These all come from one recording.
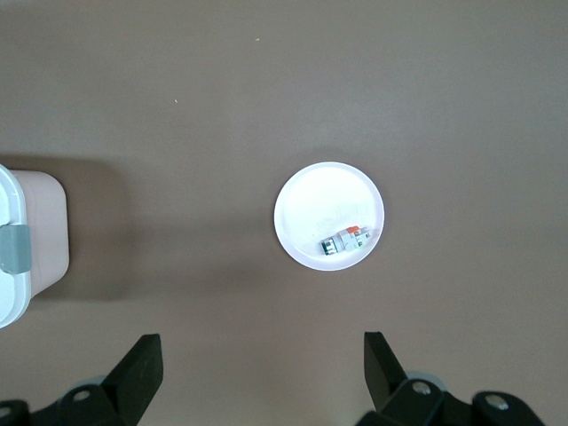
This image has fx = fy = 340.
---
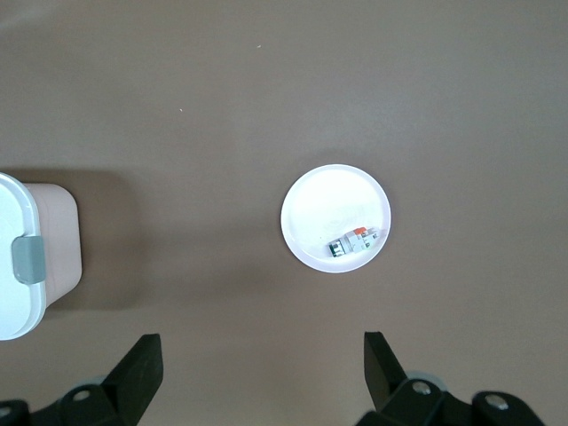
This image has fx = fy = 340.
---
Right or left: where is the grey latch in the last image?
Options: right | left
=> left
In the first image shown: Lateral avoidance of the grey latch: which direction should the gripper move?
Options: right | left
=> right
